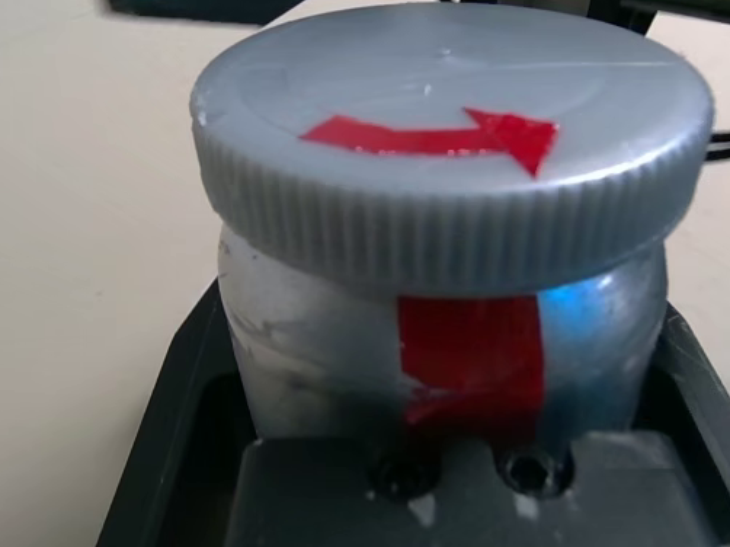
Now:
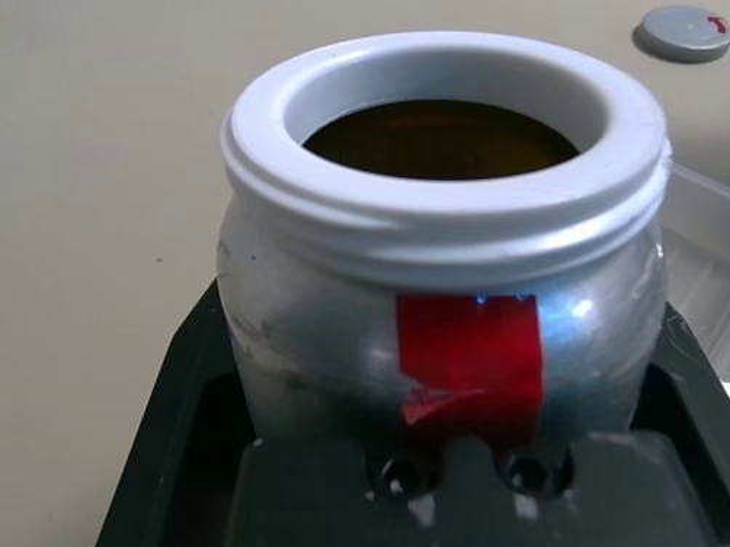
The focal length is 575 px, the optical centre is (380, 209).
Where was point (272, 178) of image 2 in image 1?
moved
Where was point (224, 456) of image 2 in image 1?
on the gripper
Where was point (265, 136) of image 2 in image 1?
moved
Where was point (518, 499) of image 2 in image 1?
on the gripper
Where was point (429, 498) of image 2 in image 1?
on the gripper
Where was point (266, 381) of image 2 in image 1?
on the gripper
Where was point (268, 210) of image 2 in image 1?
moved
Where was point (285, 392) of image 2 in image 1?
on the gripper
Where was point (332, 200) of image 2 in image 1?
moved
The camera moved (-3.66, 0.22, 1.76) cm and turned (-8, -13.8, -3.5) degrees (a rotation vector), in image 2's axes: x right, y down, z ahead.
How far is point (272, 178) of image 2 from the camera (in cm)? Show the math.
In image 1: it moved, so can't triangulate
Depth ≈ 6.6 cm
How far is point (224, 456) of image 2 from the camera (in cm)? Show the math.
In image 1: it moves with the camera, so can't triangulate
Depth ≈ 7.9 cm
